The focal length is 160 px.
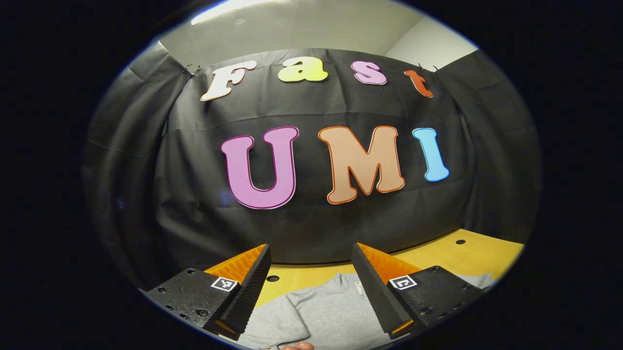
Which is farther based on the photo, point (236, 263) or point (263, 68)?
point (263, 68)

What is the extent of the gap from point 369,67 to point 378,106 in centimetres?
32.4

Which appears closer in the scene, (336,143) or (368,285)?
(368,285)

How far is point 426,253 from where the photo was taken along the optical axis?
408 mm

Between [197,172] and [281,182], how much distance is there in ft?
1.198

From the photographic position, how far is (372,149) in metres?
0.557

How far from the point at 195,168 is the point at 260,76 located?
57.7 centimetres

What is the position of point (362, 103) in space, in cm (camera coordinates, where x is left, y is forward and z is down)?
(-22.2, 58.0, -36.1)

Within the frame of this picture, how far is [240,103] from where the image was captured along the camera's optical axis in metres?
0.565

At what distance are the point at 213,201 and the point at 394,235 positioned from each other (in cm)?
74.4

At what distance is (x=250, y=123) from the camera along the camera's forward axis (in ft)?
1.823

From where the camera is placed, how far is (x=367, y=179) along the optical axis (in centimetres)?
55.0

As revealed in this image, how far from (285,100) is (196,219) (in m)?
0.691

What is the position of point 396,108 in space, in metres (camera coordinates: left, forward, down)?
(-0.410, 0.596, -0.372)

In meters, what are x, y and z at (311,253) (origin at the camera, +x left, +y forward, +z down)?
(-0.002, 0.544, 0.346)

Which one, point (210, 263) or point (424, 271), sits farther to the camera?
point (210, 263)

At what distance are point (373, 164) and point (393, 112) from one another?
32.0 cm

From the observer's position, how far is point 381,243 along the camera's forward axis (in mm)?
533

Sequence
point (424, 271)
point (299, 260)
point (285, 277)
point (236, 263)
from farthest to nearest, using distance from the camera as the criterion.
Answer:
point (299, 260) > point (285, 277) > point (236, 263) > point (424, 271)

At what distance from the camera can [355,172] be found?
1.800ft

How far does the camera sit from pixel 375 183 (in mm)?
553

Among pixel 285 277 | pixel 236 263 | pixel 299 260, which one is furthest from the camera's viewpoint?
pixel 299 260

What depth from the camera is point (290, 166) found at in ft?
1.783
